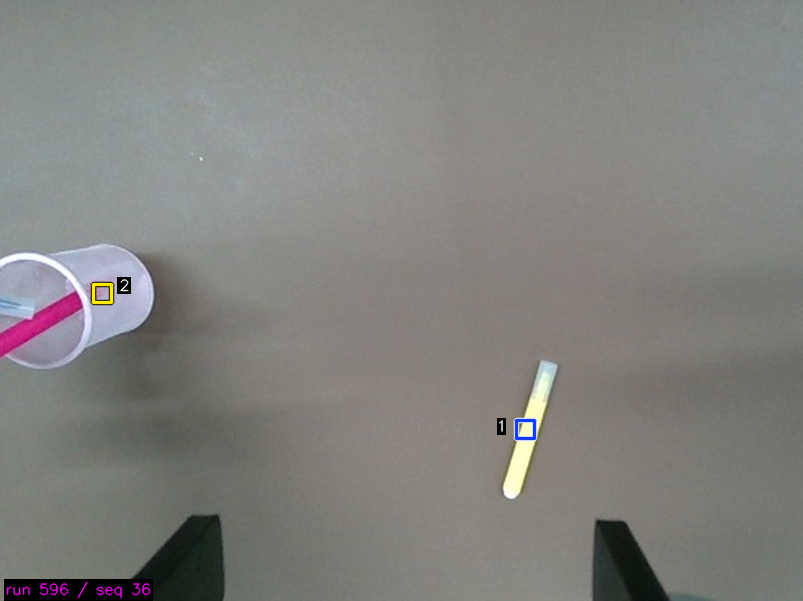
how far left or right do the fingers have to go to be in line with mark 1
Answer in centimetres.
Right 7.8 cm

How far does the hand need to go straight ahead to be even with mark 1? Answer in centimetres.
39.6 cm

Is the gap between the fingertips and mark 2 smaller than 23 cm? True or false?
False

